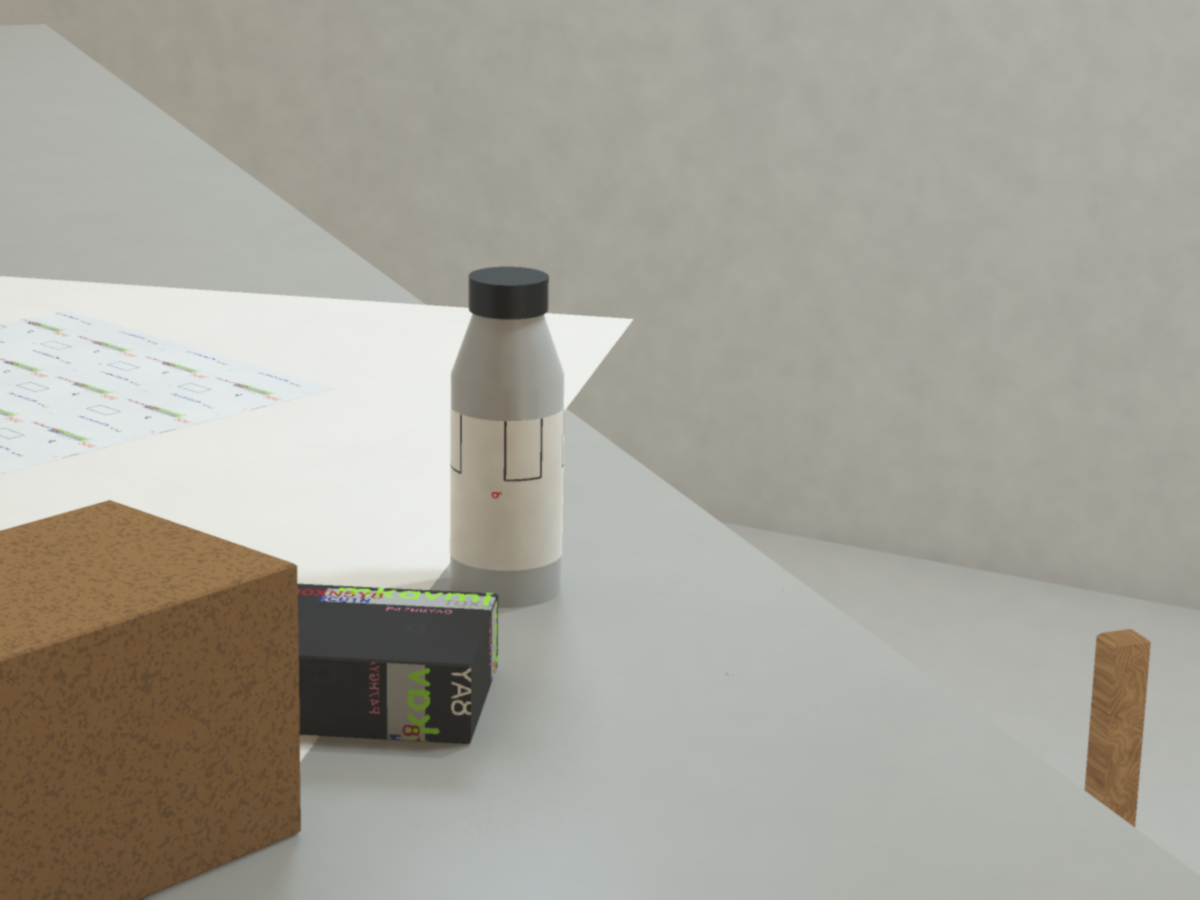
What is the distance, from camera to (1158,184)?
11.548 feet

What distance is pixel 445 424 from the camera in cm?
127.1

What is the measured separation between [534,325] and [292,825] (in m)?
0.250

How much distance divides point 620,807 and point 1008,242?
284.3cm

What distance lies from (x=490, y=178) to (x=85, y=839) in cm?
325.0

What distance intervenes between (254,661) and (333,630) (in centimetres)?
11.9

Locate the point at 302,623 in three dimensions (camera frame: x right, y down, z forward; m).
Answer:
(-0.102, 0.059, 0.941)

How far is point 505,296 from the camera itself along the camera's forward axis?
101.3 centimetres

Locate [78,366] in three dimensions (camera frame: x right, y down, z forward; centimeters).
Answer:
(-25.7, -4.1, 135.3)

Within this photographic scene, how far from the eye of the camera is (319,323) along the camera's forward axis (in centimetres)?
144.3

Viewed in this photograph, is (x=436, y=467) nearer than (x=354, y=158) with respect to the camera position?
Yes

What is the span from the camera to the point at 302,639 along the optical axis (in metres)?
0.926

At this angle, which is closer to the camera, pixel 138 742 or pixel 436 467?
pixel 138 742

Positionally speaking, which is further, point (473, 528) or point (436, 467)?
point (436, 467)

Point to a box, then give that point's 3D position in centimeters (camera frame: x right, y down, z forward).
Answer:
[395, 662], at (-6.8, 7.0, 91.0)

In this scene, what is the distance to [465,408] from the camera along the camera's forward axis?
1.025m

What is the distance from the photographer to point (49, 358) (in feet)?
4.481

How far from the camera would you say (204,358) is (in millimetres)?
1372
